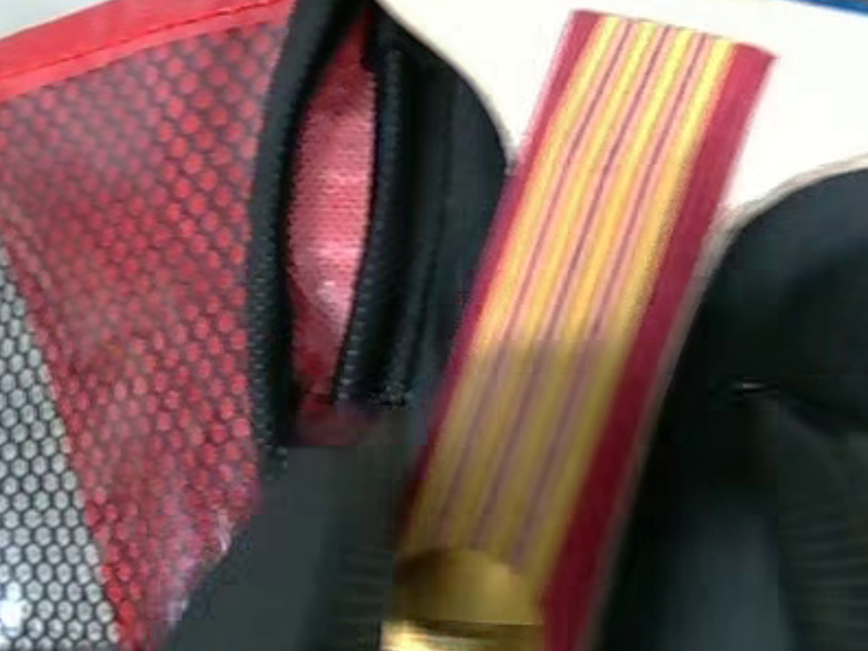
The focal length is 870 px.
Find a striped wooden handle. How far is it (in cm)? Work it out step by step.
Position in the image: (573, 329)
Edge pixels: (440, 412), (636, 470)
Apparent span = √((636 - 440)² + (470 - 412)²) = 204 px
Actual span ≈ 2.3 cm
Distance = focal length × actual span / apparent span = 870 × 2.3 / 204 = 9.8 cm
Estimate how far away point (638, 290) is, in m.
0.099
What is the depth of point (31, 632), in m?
0.142
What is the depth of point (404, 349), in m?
0.121
